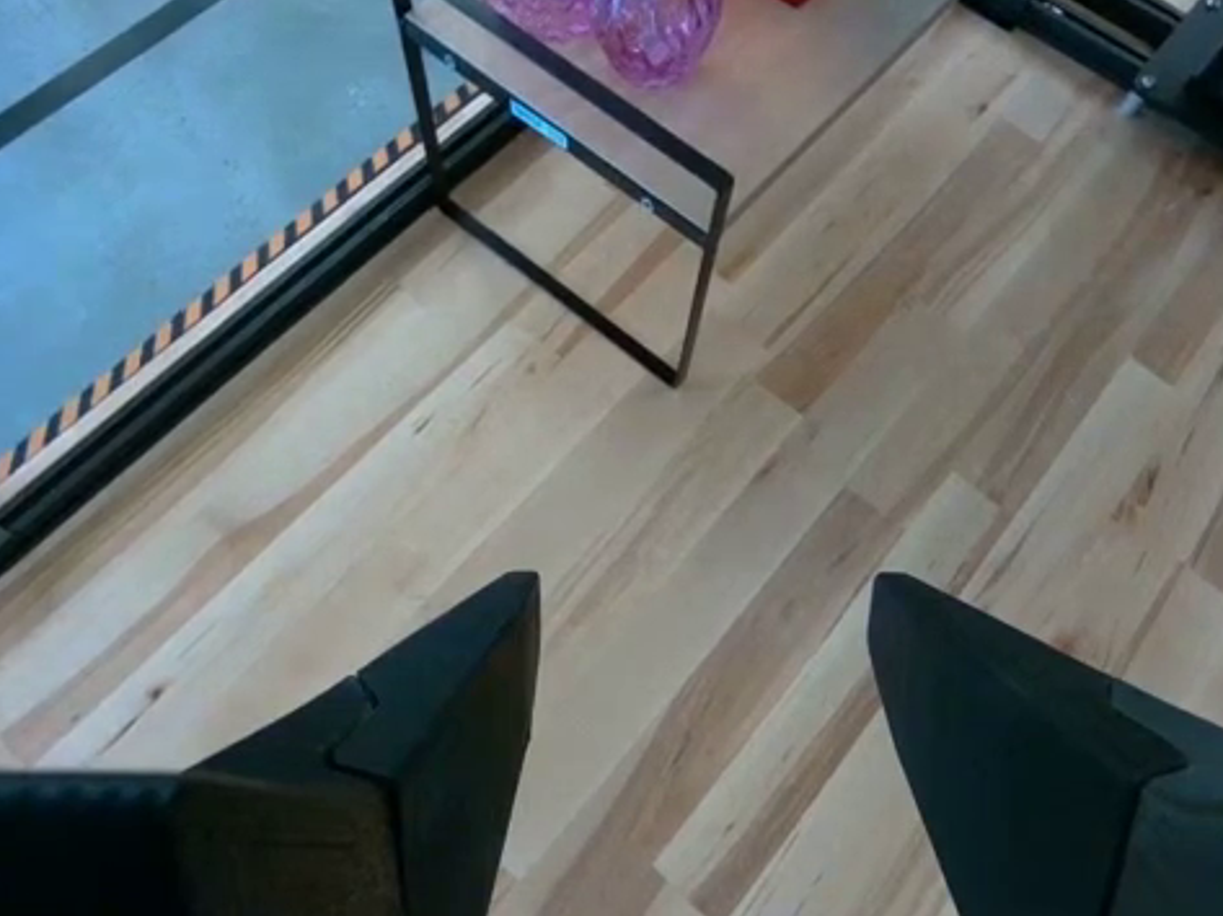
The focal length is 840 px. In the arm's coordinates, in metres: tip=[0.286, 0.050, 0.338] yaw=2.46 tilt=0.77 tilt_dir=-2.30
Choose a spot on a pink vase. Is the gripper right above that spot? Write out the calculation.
Pink vase: pixel (645, 58)
Going straight down, the gripper lands at: (631, 782)
Offset right in the picture: about -0.002 m
Offset up in the picture: about 0.304 m
Picture right, in the arm's axes = (cos(yaw), sin(yaw)) = (cos(2.46), sin(2.46)) = (-0.777, 0.630)
Picture up, in the arm's axes = (-sin(yaw), cos(yaw)) = (-0.630, -0.777)
Move = offset right * picture right + offset up * picture up = -0.002 * (-0.777, 0.630) + 0.304 * (-0.630, -0.777) = (-0.190, -0.237) m
New position = tip + move = (0.286, 0.050) + (-0.190, -0.237) = (0.096, -0.187) m
Distance to move = sqrt((-0.190)^2 + (-0.237)^2) = 0.304 m
Lined up (within 0.02 m)? 0.304 >= 0.02, so no
